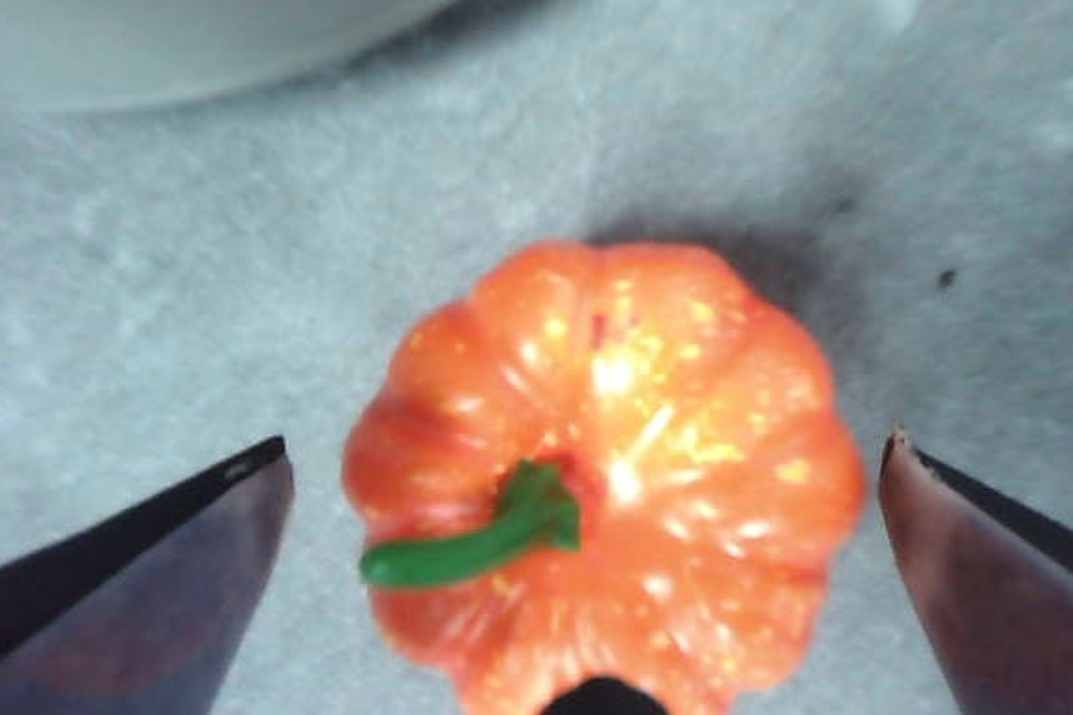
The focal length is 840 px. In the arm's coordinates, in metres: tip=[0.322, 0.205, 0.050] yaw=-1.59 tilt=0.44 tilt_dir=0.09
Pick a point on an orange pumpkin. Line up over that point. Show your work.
Orange pumpkin: at (602, 472)
Where the gripper would land: (589, 459)
Error right in the image ≈ 0.003 m
Error up in the image ≈ 0.000 m
Image right, in the arm's axes = (cos(yaw), sin(yaw)) = (cos(-1.59), sin(-1.59)) = (-0.019, -1.000)
Image up, in the arm's axes = (-sin(yaw), cos(yaw)) = (1.000, -0.019)
Move = error right × image right + error up × image up = 0.003 × (-0.019, -1.000) + 0.000 × (1.000, -0.019) = (0.000, -0.003) m
Goal = tip + move = (0.322, 0.205) + (0.000, -0.003) = (0.322, 0.202) m
Distance to move = √(0.000² + (-0.003)²) = 0.003 m
Already lined up (within 0.02 m)? 0.003 < 0.02, so yes
